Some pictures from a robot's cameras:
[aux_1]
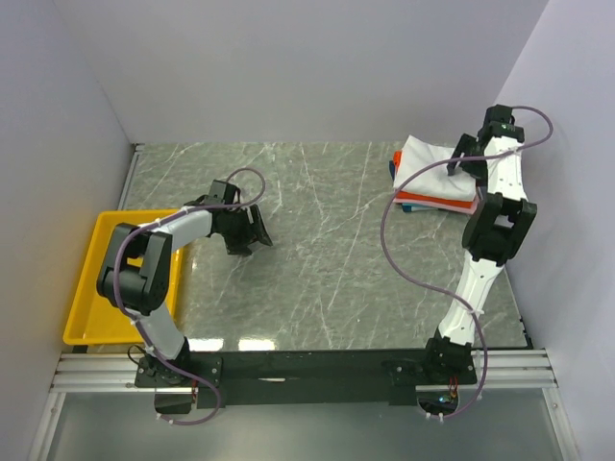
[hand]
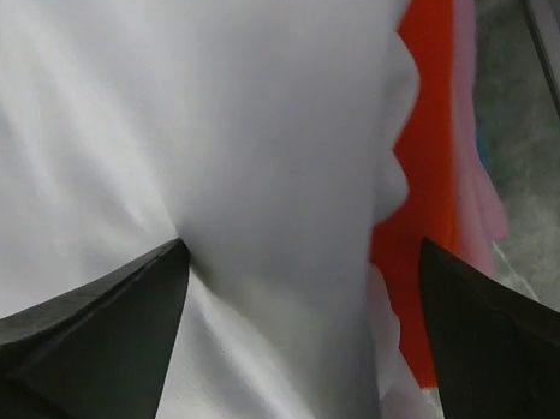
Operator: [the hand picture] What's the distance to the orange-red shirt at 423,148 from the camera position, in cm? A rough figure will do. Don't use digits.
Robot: Fifteen centimetres.
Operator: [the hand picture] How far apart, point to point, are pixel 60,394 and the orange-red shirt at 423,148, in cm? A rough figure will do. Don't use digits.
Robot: Twelve centimetres.
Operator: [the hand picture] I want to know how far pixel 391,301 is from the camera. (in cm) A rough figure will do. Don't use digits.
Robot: Sixteen centimetres.
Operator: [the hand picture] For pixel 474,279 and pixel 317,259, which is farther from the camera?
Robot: Pixel 317,259.
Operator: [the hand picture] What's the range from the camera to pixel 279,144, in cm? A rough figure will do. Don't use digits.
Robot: Thirteen centimetres.
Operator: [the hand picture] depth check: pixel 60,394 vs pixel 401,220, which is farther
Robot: Pixel 401,220.
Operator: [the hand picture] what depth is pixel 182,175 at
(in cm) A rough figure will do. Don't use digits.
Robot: Fourteen centimetres.
